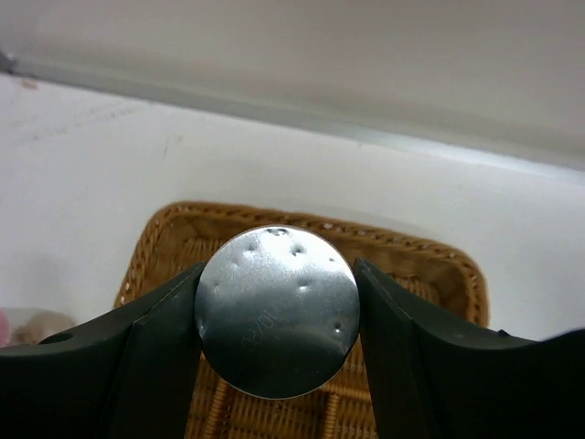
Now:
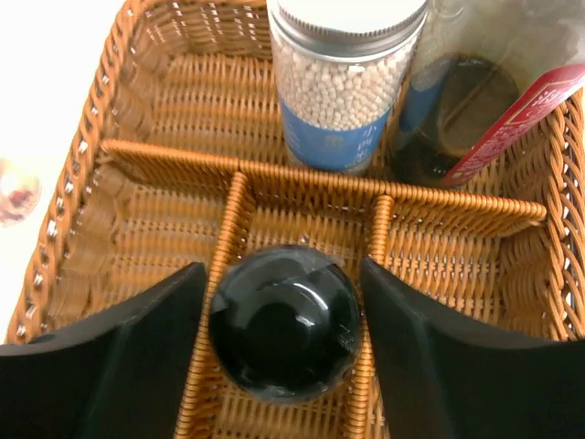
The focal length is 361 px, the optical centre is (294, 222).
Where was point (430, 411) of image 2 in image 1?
on the gripper
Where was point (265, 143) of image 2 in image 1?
hidden
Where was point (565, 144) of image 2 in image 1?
hidden
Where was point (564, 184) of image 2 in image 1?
hidden
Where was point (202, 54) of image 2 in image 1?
[209, 238]
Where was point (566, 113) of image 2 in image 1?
hidden
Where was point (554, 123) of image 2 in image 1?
hidden
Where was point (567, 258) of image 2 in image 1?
out of view
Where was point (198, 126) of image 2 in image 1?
hidden
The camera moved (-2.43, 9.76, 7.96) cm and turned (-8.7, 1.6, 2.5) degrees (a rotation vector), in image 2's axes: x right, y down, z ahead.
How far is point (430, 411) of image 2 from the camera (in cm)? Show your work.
In image 1: it moves with the camera, so can't triangulate
Depth ~ 7.1 cm
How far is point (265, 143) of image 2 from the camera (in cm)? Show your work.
In image 1: hidden, so can't triangulate
Depth ~ 26.5 cm
